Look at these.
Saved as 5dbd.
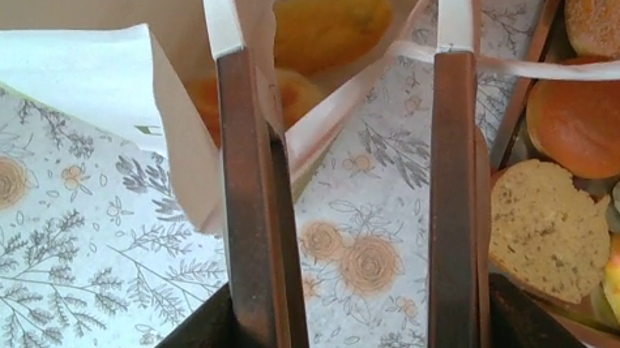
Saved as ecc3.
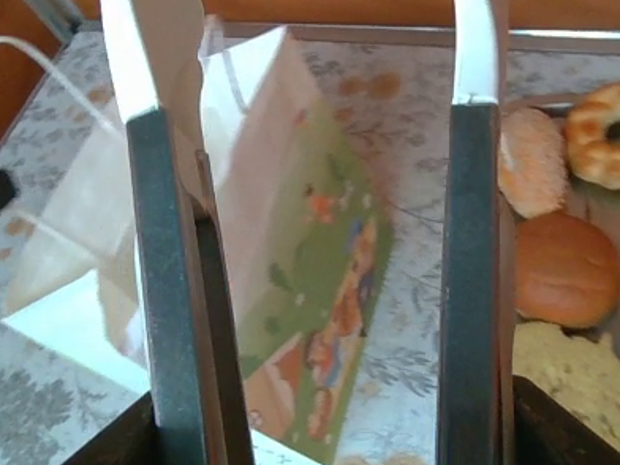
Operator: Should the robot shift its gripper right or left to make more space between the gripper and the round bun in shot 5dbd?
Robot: Left
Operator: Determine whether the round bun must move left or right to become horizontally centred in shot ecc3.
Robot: Left
